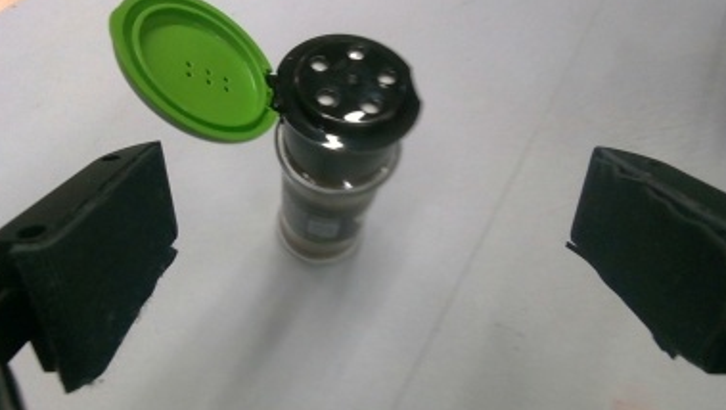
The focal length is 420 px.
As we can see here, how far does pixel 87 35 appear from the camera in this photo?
0.231 m

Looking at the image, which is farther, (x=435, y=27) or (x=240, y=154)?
(x=435, y=27)

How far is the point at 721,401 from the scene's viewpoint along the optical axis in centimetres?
20.0

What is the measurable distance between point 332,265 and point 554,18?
254 mm

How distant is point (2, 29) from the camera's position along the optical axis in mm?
223

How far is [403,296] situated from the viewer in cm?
19.6

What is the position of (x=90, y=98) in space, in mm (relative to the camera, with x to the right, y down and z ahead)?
(-144, -56, 213)

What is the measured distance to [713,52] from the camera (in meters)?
0.321

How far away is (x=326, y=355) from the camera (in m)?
0.179

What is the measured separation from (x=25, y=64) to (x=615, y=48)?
1.239 feet

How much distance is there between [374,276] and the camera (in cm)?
19.8

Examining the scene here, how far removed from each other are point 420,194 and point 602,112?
0.478 ft

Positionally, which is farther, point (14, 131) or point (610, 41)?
point (610, 41)

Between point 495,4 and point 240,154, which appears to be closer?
point 240,154

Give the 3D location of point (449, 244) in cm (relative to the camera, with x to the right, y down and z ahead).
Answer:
(4.3, 2.0, 21.2)

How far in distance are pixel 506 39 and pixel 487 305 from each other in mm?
189

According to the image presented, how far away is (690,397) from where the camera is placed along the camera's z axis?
0.652ft

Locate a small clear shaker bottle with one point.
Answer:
(326,200)
